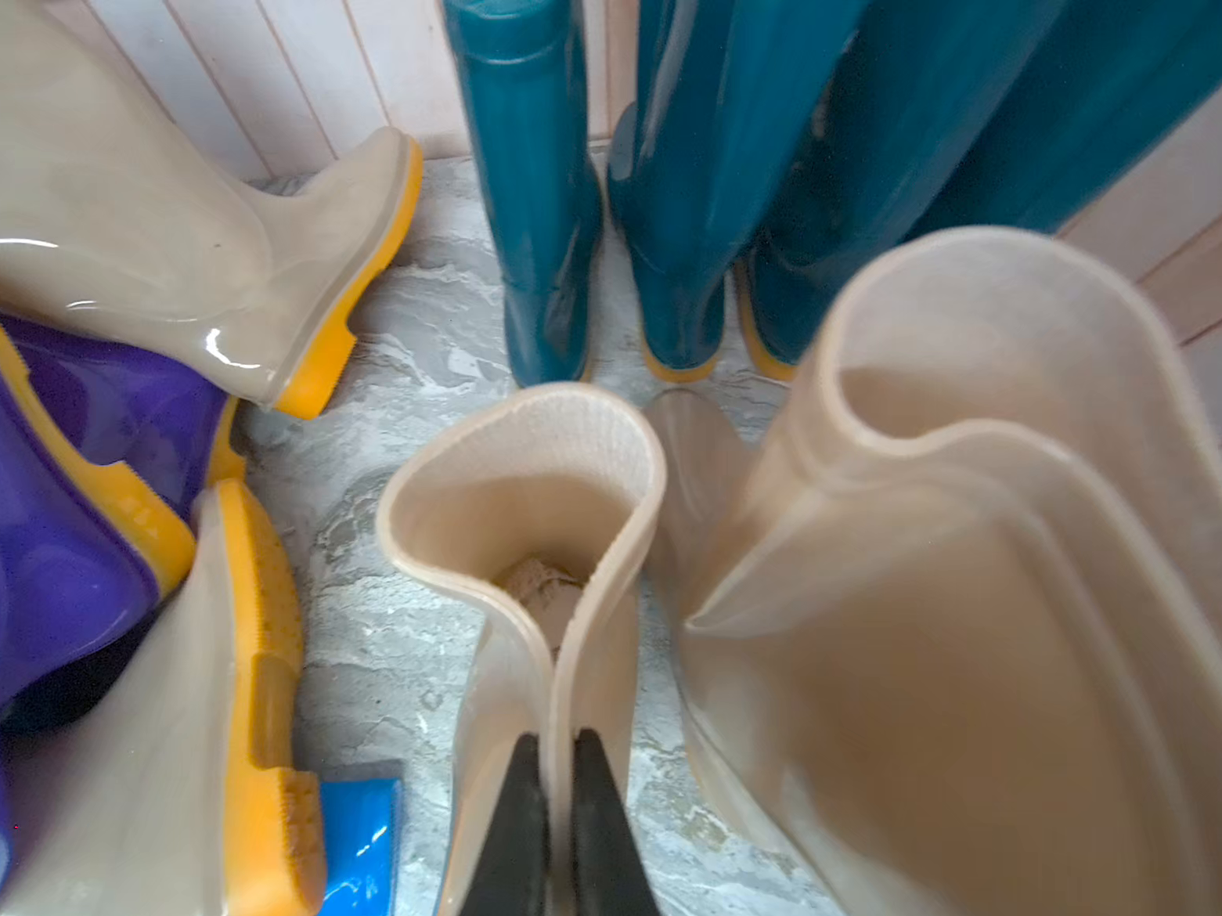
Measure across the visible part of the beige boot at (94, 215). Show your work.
Real span ≈ 14.3 cm
Edges: (55, 325), (140, 88)
Span in the image = √((140 - 55)² + (325 - 88)²) = 252 px
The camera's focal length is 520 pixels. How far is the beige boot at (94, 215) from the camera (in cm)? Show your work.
Distance from the camera = focal length × real span / span in the image = 520 × 14.3 / 252 = 29.5 cm
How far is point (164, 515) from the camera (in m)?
0.297
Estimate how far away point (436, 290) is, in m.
0.454
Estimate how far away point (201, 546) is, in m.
0.306
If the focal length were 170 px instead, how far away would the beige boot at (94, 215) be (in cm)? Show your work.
Distance from the camera = focal length × real span / span in the image = 170 × 14.3 / 252 = 9.6 cm
